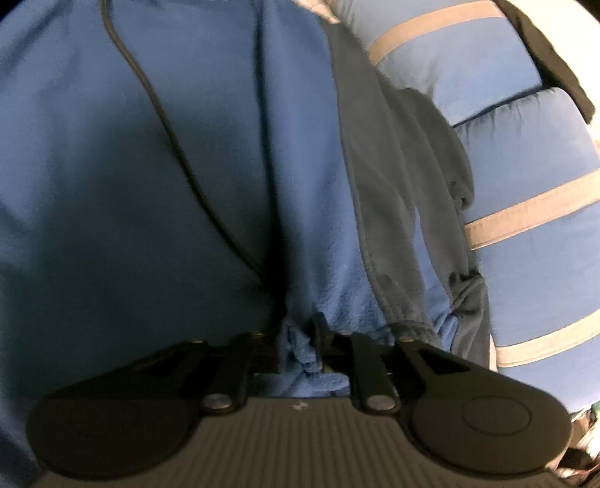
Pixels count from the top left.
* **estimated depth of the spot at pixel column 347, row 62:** 0.28m
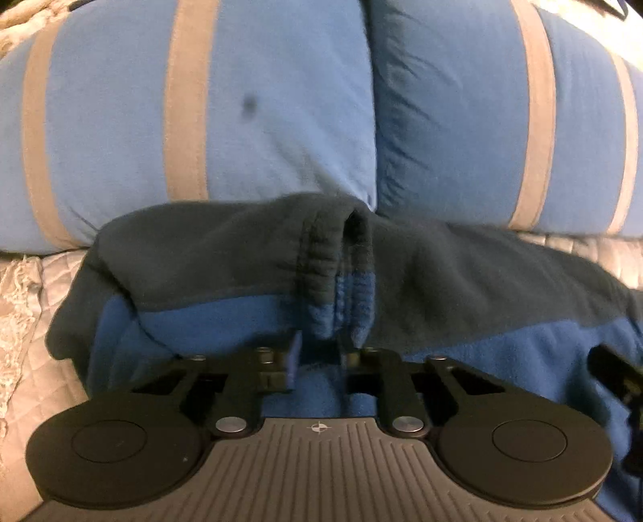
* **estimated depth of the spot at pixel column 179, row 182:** 0.25m
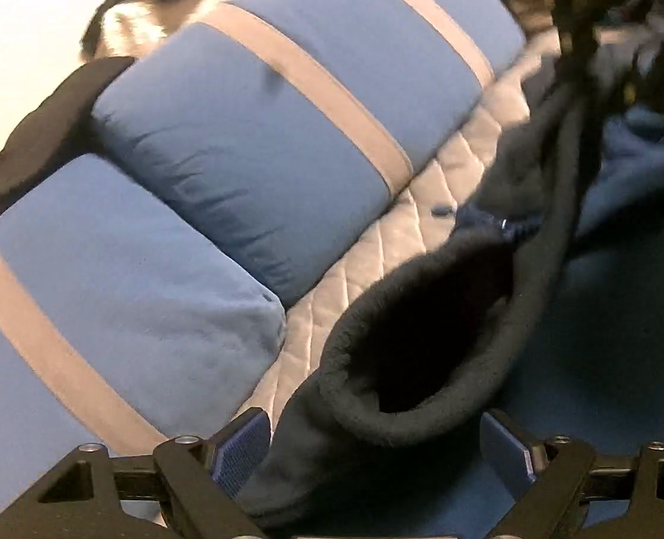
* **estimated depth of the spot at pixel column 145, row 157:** 0.38m
